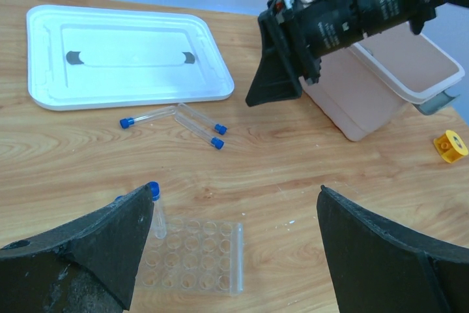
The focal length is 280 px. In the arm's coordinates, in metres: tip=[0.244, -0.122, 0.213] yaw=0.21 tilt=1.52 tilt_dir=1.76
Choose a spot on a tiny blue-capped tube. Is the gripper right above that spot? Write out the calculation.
Tiny blue-capped tube: pixel (189, 112)
Going straight down, the gripper lands at: (183, 278)
Offset right in the picture ≈ -0.018 m, after correcting for the viewing angle (in raw pixels, the point is right of the landing spot)
Offset up in the picture ≈ 0.243 m
Picture right, in the arm's axes = (cos(yaw), sin(yaw)) = (cos(0.21), sin(0.21)) = (0.978, 0.208)
Picture up, in the arm's axes = (-sin(yaw), cos(yaw)) = (-0.208, 0.978)
Move = offset right × picture right + offset up × picture up = -0.018 × (0.978, 0.208) + 0.243 × (-0.208, 0.978) = (-0.068, 0.234) m
Goal = tip + move = (0.244, -0.122) + (-0.068, 0.234) = (0.176, 0.112) m
Distance to move = √((-0.068)² + 0.234²) = 0.244 m
Lined up (within 0.02 m)? 0.244 ≥ 0.02, so no
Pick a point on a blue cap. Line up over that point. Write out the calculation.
Blue cap: pixel (126, 122)
Going straight down, the gripper lands at: (183, 278)
Offset right in the picture ≈ -0.102 m
Offset up in the picture ≈ 0.193 m
Picture right, in the arm's axes = (cos(yaw), sin(yaw)) = (cos(0.21), sin(0.21)) = (0.978, 0.208)
Picture up, in the arm's axes = (-sin(yaw), cos(yaw)) = (-0.208, 0.978)
Move = offset right × picture right + offset up × picture up = -0.102 × (0.978, 0.208) + 0.193 × (-0.208, 0.978) = (-0.140, 0.168) m
Goal = tip + move = (0.244, -0.122) + (-0.140, 0.168) = (0.104, 0.046) m
Distance to move = √((-0.140)² + 0.168²) = 0.219 m
Already lined up (within 0.02 m)? 0.219 ≥ 0.02, so no
